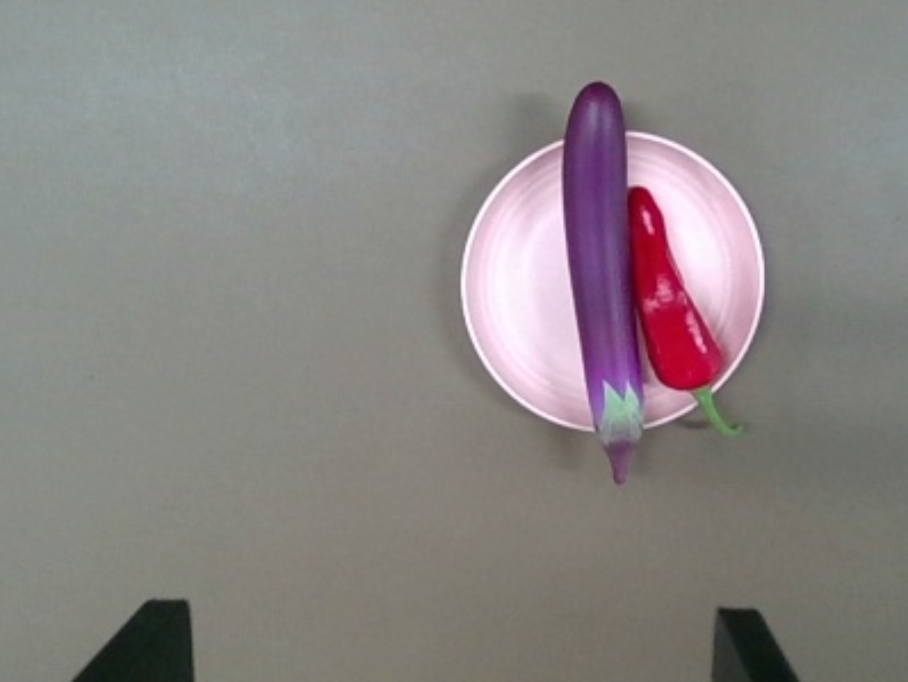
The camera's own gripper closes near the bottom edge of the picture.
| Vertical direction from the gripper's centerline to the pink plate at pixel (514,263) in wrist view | up |
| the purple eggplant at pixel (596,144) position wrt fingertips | right by 6.2 centimeters, up by 13.7 centimeters, forward by 37.5 centimeters |
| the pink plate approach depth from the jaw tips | 43.2 centimeters |
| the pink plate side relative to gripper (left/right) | right |
